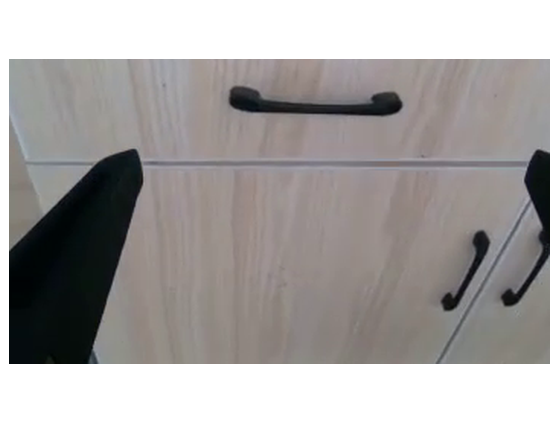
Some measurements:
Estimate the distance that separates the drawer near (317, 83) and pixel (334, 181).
about 105 mm
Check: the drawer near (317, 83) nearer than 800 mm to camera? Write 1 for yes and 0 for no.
1
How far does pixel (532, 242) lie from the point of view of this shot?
about 532 mm
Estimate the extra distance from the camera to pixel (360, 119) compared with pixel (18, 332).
about 330 mm
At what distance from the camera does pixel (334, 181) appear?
about 456 mm
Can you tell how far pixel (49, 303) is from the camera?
about 84 mm
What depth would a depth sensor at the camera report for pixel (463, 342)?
about 671 mm
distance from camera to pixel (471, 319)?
about 631 mm
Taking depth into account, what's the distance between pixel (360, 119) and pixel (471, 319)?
about 356 mm
